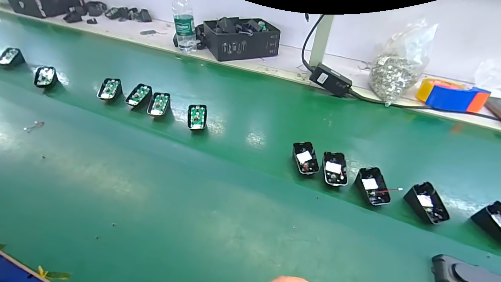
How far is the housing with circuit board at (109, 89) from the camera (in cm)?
62.8
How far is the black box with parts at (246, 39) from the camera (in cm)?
88.6
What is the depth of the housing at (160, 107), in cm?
59.0
